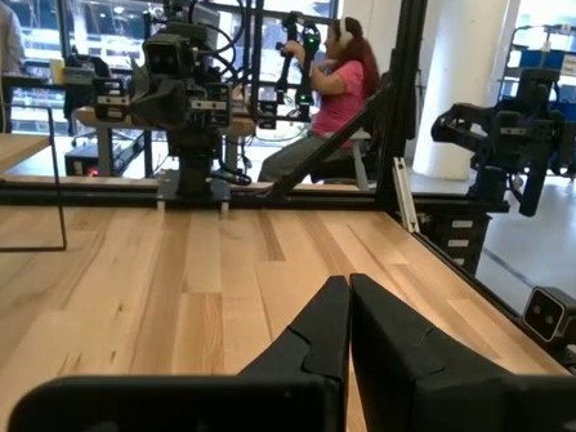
Query: How much distance separates the camera from the surface at (43,203)? Give it in inches.
Result: 28
Query: From the camera, how far is the surface at (112,172)? Give it in inches.
Result: 83
Query: depth of the surface at (476,199)
Give it in inches.
Result: 34
Query: What's the distance from my viewpoint to the surface at (517,27)? Give it in inches.
Result: 171
Query: Does the surface at (340,132) fall at a range of less than 40 in from the camera?
Result: yep
